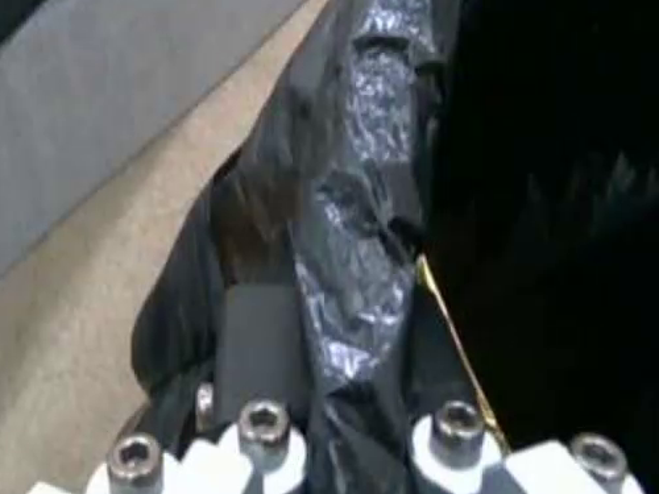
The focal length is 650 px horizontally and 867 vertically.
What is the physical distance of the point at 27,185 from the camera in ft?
1.881

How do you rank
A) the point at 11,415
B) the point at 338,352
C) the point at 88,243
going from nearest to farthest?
the point at 338,352 → the point at 11,415 → the point at 88,243

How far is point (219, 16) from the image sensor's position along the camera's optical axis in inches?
29.03

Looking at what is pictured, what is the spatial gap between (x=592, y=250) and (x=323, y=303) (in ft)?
0.564

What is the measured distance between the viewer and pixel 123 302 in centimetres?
59.5

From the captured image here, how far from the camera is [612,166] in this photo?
0.236 metres

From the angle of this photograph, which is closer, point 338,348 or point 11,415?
point 338,348

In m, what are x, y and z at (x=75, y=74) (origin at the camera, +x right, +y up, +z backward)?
(-0.237, 0.122, -0.582)

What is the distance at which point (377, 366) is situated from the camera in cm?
10.2

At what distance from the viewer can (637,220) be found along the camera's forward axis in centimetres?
24.1

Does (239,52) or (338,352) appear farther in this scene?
(239,52)

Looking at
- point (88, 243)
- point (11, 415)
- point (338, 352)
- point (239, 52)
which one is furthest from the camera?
point (239, 52)

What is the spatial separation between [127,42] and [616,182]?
508 mm

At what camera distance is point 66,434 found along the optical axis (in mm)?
517

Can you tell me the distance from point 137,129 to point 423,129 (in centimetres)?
60.7

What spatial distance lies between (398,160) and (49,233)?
58.4 cm

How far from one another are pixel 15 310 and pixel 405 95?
1.799 feet

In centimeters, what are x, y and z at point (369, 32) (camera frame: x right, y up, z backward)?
(0.8, 3.2, -13.2)

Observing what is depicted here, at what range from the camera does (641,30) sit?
21.0cm

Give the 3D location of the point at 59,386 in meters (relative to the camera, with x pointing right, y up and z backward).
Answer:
(-0.236, -0.092, -0.540)

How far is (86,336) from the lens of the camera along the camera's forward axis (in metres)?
0.572

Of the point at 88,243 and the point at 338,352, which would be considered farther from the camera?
the point at 88,243

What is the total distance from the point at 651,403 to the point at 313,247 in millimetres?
200
